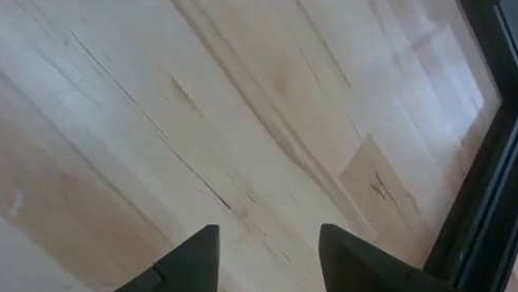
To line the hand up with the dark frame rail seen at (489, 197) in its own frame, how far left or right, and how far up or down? right 19.4 cm / down 5.5 cm
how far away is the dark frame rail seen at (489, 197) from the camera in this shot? 27.5 cm
